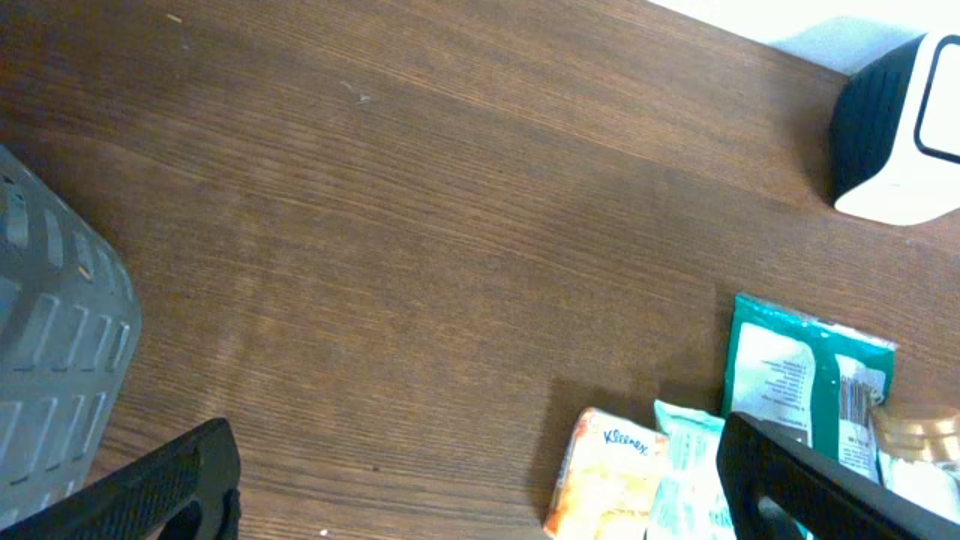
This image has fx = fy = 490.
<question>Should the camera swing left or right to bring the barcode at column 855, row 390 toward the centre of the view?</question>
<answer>right</answer>
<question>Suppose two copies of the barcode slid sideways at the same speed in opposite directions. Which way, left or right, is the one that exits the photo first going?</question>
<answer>right</answer>
